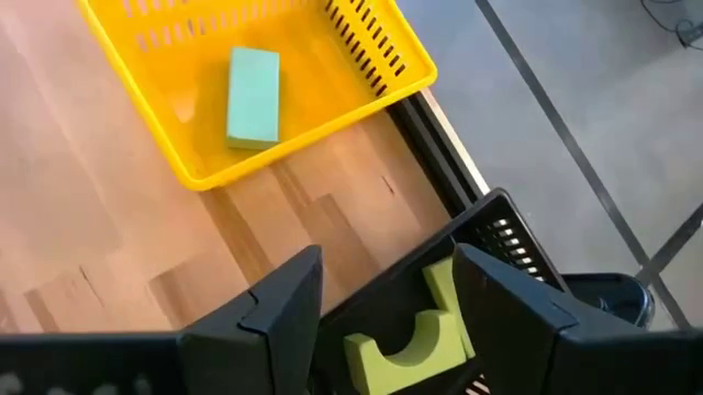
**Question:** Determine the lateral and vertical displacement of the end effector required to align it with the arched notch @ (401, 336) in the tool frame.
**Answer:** The gripper should go 1.6 cm to the right and 10.4 cm down.

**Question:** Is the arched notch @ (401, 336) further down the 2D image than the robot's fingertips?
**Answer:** Yes.

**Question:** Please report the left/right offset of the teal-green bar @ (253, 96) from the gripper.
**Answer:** Maybe 7.3 cm to the left.

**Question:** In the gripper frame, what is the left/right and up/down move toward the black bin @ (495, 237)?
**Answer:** In the gripper's frame, pointing the fingers straight at the black bin @ (495, 237) calls for a shift of 7.7 cm to the right and 4.7 cm down.

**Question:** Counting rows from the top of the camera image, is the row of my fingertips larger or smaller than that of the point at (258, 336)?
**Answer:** The row number is smaller for the fingertips.

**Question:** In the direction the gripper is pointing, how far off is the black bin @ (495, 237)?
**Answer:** Around 10.8 cm forward.

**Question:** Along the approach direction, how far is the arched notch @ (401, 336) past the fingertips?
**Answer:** 8.4 cm or so.

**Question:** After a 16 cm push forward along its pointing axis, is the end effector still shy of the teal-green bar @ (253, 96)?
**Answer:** no

